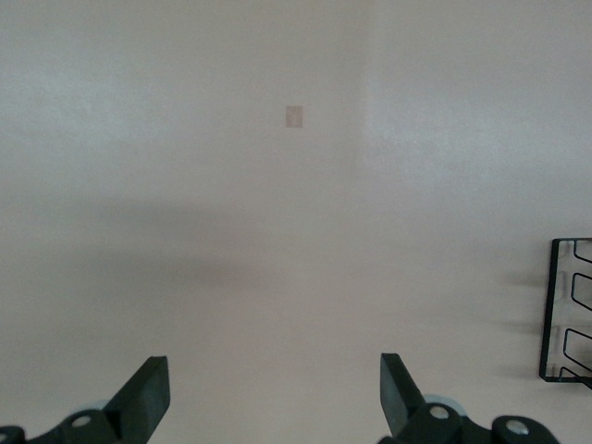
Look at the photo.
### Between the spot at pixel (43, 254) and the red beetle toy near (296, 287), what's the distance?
The camera can't see the red beetle toy from here.

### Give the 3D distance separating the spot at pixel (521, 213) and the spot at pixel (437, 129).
about 17.6 centimetres

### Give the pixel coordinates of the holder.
(565, 310)

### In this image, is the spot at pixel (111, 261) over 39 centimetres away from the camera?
yes

